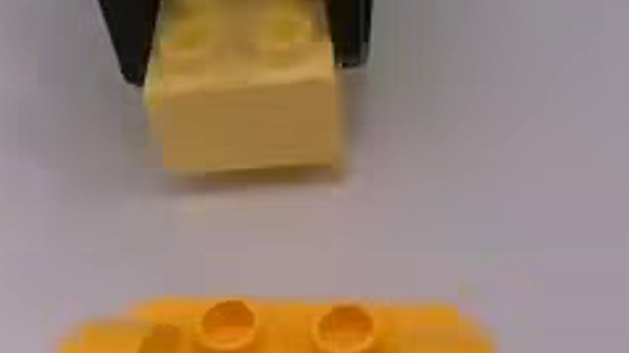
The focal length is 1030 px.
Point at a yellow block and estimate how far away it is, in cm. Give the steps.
Position in the image: (240, 85)
Edges: (149, 73), (333, 61)
Span in the image = √((333 - 149)² + (73 - 61)²) = 184 px
True span ≈ 3.1 cm
Depth = focal length × true span / span in the image = 1030 × 3.1 / 184 = 17.4 cm
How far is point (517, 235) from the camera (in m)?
0.177
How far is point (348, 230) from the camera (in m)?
0.182
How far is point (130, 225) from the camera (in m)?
0.189
